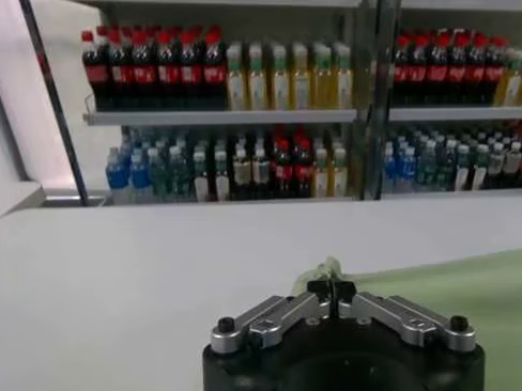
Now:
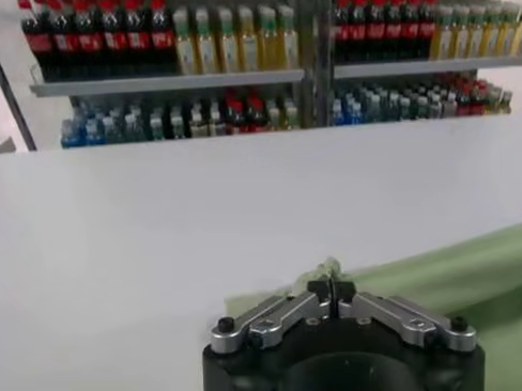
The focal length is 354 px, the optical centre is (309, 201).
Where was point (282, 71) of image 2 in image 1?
[334, 110]
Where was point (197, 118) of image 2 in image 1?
[241, 153]
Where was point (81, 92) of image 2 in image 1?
[132, 122]
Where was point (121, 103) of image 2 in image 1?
[168, 133]
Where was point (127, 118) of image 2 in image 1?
[172, 149]
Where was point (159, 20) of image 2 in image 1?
[213, 55]
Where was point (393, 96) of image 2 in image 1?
[450, 142]
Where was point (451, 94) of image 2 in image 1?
[516, 143]
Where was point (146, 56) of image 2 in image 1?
[196, 90]
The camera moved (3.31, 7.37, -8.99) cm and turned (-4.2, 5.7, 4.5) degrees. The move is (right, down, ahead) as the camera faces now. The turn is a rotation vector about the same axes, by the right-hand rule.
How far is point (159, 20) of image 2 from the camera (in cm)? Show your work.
Same point in image 1: (213, 55)
Lens distortion: small
With the camera's turn undone = (213, 55) rotated by (4.2, -5.7, -4.5) degrees = (157, 28)
Parallax in y = 28 - 20 = 8 px, too small to triangulate
Depth ≈ 112.6 cm
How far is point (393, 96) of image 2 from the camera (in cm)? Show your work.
Same point in image 1: (450, 142)
Lens distortion: small
With the camera's turn undone = (450, 142) rotated by (4.2, -5.7, -4.5) degrees = (407, 108)
Parallax in x = 407 - 393 = 14 px
Pixels from centre = 407 - 309 = 98 px
Depth = (focal length * move right - pixels from centre * move ahead) / parallax = (354 * 3.31 - 98 * (-8.99)) / 14 = (1171.74 - (-881.02)) / 14 = 2052.76 / 14 = 146.6 cm
